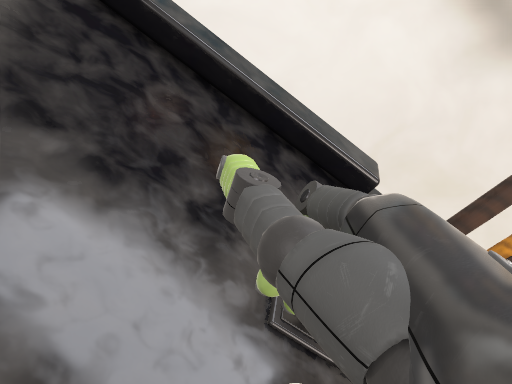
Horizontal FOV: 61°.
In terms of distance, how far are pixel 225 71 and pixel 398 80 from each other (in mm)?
1565

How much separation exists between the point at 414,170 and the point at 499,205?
1.344 meters

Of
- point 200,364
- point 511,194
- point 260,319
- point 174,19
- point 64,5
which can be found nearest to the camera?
point 200,364

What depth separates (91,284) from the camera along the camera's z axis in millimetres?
353

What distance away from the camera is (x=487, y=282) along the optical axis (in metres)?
0.088

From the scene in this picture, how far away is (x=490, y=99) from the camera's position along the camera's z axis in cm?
201.3

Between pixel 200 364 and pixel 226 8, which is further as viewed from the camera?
pixel 226 8

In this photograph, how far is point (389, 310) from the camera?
0.306 feet

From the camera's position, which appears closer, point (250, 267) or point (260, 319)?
point (260, 319)

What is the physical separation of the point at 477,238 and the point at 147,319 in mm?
2483

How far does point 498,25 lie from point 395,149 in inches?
27.26

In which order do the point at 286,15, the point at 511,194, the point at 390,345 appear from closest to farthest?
1. the point at 390,345
2. the point at 511,194
3. the point at 286,15

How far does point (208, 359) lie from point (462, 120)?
205.4 cm

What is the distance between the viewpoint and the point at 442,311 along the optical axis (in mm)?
85

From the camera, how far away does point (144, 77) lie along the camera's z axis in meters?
0.593

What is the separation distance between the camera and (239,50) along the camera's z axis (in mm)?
2069

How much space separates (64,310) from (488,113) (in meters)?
2.166

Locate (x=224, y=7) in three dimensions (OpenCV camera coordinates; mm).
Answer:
(-142, -829, 1970)

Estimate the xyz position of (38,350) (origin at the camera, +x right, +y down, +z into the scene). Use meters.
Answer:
(-0.148, 0.108, 0.298)

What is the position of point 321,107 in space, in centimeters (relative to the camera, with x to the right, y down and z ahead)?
(32.3, -41.7, 216.5)

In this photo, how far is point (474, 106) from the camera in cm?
204.2

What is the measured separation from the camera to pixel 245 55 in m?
2.078

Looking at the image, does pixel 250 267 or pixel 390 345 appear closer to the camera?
pixel 390 345
